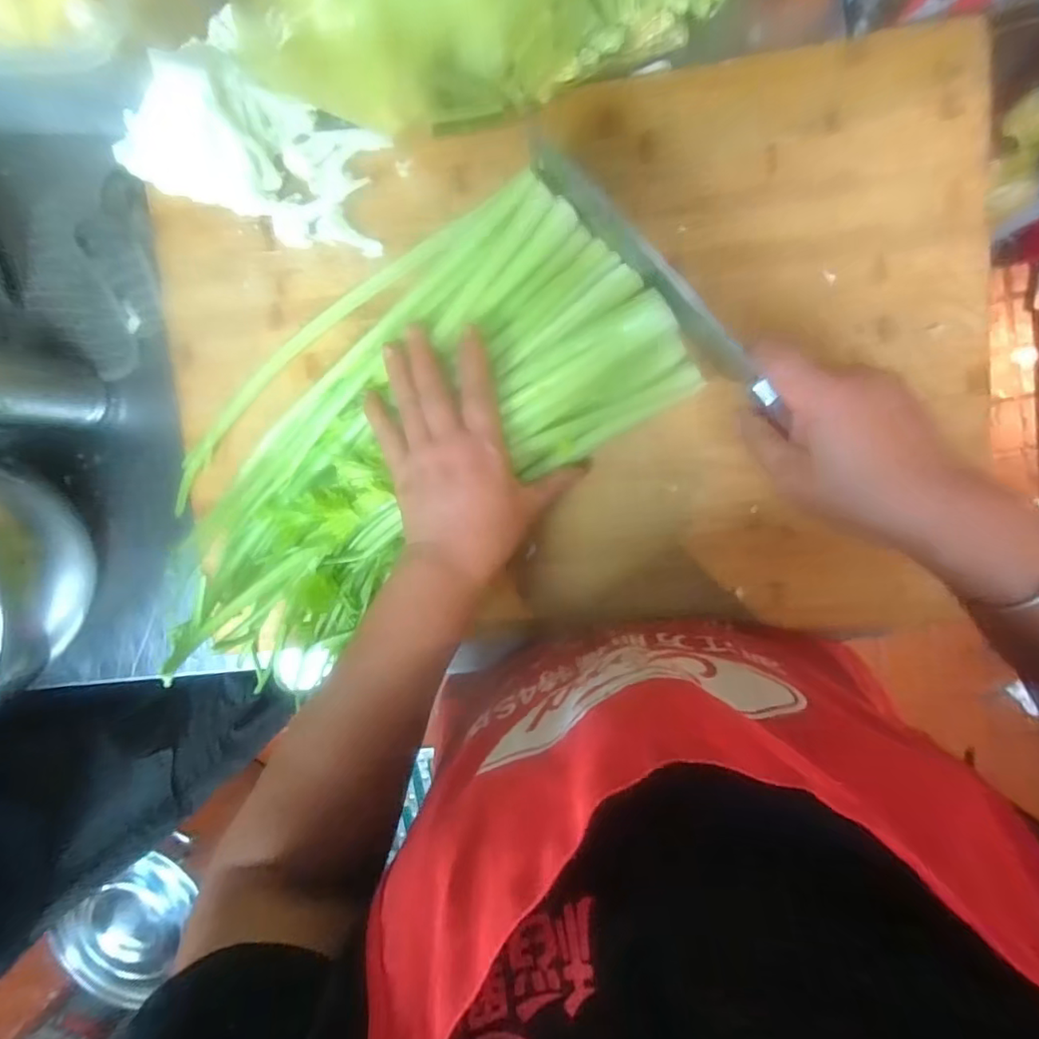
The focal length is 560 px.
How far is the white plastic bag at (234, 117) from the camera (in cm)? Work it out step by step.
Opposite edges: (117, 141), (381, 252)
Physical size ≈ 19.7 cm
Size in the image = √((381 - 117)² + (252 - 141)²) = 286 px
Depth = focal length · physical size / size in the image = 560 · 19.7 / 286 = 38.6 cm
